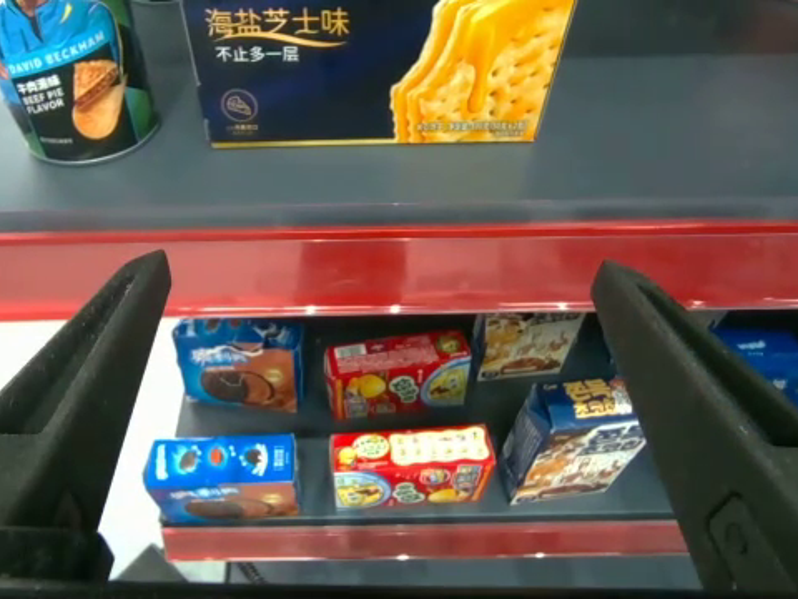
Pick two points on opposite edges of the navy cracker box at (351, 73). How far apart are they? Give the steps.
Actual size ≈ 17.3 cm
Edge pixels: (197, 73), (552, 73)
Size in pixels = 552 - 197 = 355 px
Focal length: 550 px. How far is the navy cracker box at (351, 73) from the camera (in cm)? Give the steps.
Depth = focal length * actual size / size in pixels = 550 * 17.3 / 355 = 26.8 cm
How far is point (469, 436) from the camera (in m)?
0.53
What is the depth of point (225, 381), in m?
0.62
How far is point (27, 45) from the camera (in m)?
0.23
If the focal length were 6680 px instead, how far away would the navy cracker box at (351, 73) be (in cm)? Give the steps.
Depth = focal length * actual size / size in pixels = 6680 * 17.3 / 355 = 325.5 cm
